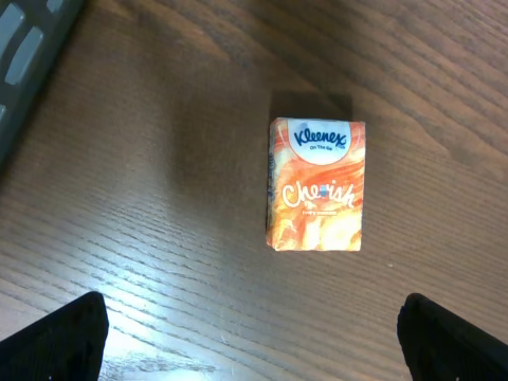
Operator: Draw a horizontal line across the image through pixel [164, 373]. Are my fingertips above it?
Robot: yes
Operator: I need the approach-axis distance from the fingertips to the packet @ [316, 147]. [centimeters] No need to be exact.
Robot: roughly 11 cm
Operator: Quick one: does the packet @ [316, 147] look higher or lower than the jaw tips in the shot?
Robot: higher
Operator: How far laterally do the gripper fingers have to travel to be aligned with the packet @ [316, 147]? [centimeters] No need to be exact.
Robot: right 4 cm
